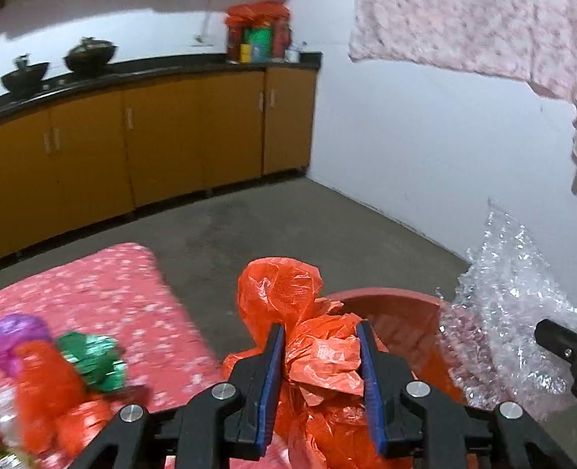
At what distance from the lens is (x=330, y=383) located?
91 mm

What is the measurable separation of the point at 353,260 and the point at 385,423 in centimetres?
125.7

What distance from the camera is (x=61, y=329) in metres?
0.276

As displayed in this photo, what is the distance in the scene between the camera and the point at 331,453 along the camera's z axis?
0.084 m

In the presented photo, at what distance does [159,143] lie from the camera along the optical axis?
4.767ft

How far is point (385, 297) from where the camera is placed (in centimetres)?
35.3

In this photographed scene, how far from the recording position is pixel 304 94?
5.919ft

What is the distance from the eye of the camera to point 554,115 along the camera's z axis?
77.2 cm

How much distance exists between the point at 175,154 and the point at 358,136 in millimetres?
1005

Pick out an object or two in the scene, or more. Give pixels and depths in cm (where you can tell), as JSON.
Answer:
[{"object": "purple bag", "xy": [14, 334]}, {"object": "red basket", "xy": [416, 324], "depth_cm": 35.7}, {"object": "crumpled orange plastic bag", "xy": [323, 380], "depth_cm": 9.3}, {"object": "pink flowered tablecloth", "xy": [112, 279], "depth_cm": 35.9}, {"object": "green foil wrapper", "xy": [89, 360], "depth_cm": 20.7}]

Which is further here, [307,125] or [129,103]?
[307,125]

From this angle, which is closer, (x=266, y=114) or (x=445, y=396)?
(x=445, y=396)

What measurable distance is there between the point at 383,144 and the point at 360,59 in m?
0.508

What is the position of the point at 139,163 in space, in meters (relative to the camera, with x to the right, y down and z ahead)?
(-0.768, -0.366, 1.432)

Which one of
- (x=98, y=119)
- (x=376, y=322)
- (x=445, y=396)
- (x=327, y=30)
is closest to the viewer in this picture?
(x=445, y=396)

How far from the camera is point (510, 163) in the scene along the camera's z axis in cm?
99.2

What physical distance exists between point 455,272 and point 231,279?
0.953 meters

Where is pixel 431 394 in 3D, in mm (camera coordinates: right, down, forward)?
(37, 42, 67)
